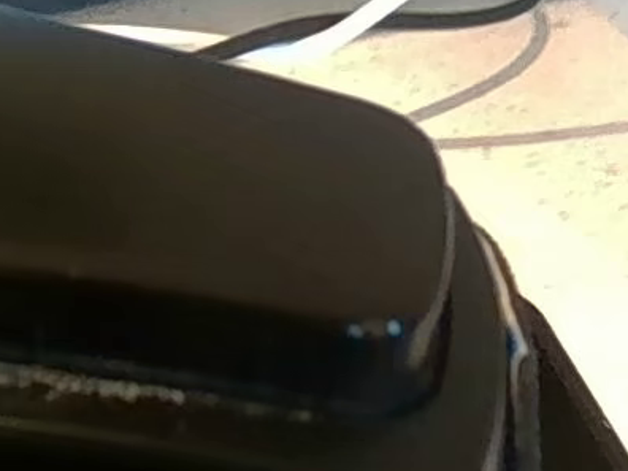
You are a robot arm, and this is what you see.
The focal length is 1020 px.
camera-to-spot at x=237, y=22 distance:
46 cm
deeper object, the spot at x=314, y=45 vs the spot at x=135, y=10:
the spot at x=135, y=10
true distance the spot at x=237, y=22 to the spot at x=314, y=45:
9 cm
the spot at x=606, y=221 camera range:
40 cm
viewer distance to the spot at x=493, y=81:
46 cm
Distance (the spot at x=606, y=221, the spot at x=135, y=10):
22 cm
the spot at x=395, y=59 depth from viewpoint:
47 cm
